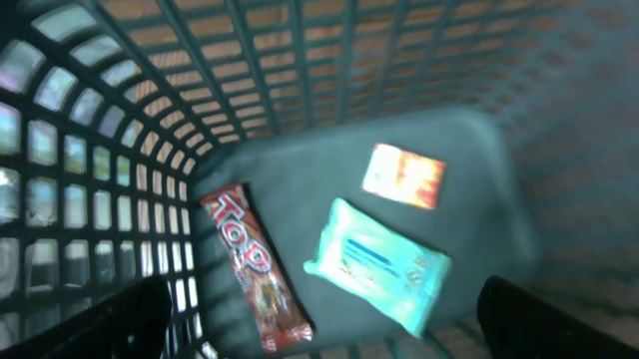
<question>What translation, in centimetres, carries the fingertip point onto the red snack wrapper? Express it along the camera axes: x right, y down, z forward.</question>
<answer>(-3.7, 10.8, 22.4)</answer>
<question>How far is the pale green packet from the fingertips along the camera's axes (x right, y down, z forward)? Express x, y, z in centimetres as the signed offset from the fingertips to it.</question>
<answer>(5.1, 4.7, 22.7)</answer>
